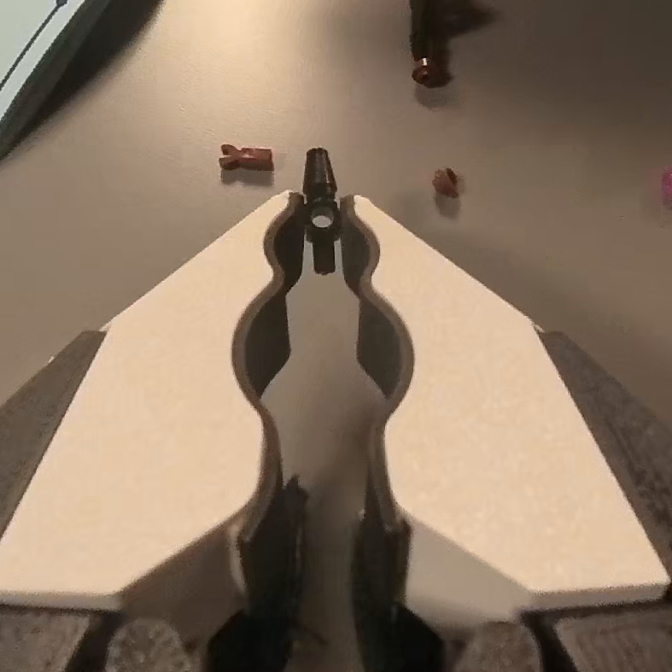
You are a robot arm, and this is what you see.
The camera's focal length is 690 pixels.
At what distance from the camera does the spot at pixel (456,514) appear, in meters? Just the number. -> 0.073
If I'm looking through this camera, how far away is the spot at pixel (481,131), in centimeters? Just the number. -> 19.0
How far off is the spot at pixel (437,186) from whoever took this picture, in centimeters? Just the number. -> 17.9
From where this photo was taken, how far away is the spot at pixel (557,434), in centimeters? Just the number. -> 8.2
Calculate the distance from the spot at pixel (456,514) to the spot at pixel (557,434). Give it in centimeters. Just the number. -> 1.8
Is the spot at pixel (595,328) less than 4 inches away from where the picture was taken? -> no
